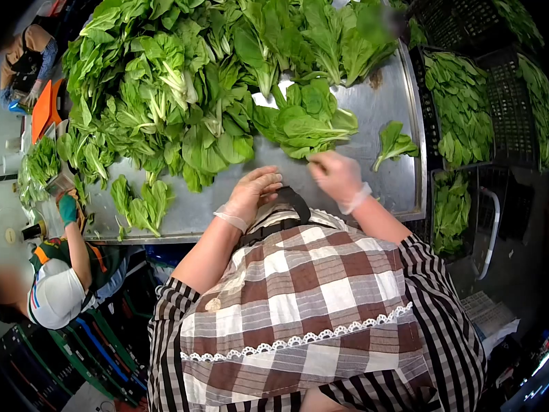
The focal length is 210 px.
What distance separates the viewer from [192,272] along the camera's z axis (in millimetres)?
327

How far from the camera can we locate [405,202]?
0.48 metres

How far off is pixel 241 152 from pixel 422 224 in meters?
0.83

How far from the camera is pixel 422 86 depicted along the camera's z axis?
1.688 ft

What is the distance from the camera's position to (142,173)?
55.0cm

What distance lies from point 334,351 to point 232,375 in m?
0.10

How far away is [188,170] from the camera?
502mm

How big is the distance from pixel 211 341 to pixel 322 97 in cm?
48.2

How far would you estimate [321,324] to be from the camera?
0.581 ft

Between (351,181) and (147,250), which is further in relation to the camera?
(147,250)

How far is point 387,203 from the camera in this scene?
488mm

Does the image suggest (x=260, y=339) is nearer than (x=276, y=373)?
No

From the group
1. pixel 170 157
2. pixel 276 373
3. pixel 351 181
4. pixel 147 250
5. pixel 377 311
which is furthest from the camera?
pixel 147 250

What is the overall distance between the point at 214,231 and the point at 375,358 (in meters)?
0.32

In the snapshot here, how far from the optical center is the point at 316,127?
0.44 metres

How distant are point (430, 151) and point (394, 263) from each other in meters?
0.63

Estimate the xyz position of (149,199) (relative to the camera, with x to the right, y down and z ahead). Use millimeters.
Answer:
(-372, -22, 549)

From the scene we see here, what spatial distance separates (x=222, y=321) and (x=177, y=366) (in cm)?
7.2

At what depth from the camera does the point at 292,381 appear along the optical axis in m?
0.13

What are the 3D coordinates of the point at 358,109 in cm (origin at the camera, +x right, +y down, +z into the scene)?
(20.4, -23.7, 44.9)

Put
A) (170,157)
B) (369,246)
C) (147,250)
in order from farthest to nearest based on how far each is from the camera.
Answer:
(147,250) → (170,157) → (369,246)

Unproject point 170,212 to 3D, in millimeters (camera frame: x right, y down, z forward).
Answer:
(-312, 19, 577)

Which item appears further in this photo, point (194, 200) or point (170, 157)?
point (194, 200)
